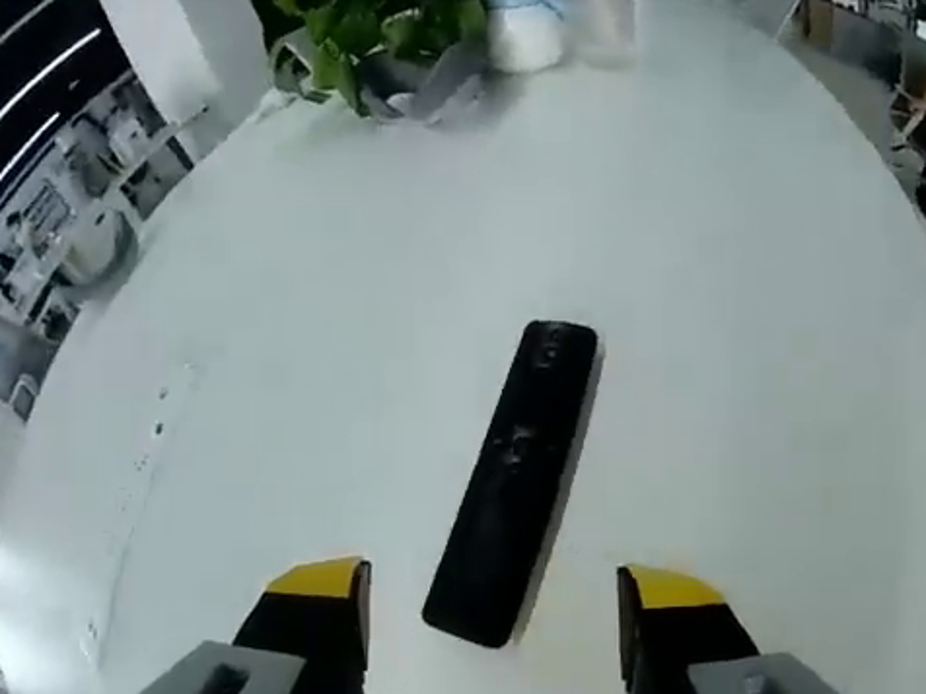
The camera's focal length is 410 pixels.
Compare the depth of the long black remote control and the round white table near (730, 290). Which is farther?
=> the round white table
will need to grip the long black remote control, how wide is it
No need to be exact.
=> 4 centimeters
